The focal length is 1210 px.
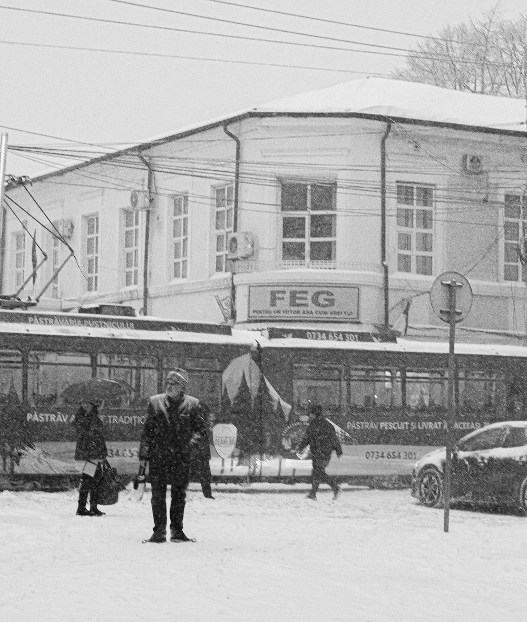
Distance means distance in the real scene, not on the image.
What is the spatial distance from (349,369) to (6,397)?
20.9 feet

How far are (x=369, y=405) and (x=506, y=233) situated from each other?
36.0 ft

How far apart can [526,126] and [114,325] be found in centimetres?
1556

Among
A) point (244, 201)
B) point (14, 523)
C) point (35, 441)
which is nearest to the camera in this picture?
point (14, 523)

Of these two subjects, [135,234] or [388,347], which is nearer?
[388,347]

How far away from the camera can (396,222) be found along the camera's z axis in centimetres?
3061

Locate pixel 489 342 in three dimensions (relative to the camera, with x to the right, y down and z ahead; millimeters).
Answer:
(5789, 815, 31047)

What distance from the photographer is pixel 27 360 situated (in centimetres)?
1964

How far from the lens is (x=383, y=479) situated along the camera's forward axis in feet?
72.9

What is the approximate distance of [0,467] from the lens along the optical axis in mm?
19141

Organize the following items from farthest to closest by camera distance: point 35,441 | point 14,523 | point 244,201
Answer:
point 244,201, point 35,441, point 14,523

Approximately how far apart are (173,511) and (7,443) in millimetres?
8705

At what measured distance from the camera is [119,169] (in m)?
35.8

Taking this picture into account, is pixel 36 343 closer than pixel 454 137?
Yes

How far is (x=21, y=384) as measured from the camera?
19453 mm

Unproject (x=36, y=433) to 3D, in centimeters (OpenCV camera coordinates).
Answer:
(-364, 196, 1948)

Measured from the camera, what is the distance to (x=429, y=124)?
1209 inches

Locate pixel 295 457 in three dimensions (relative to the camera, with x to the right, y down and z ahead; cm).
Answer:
(57, 259, 2152)

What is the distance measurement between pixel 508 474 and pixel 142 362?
22.9 ft

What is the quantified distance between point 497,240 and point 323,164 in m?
5.08

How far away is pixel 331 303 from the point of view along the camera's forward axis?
2942 centimetres

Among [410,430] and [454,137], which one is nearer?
[410,430]

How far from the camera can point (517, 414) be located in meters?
23.3
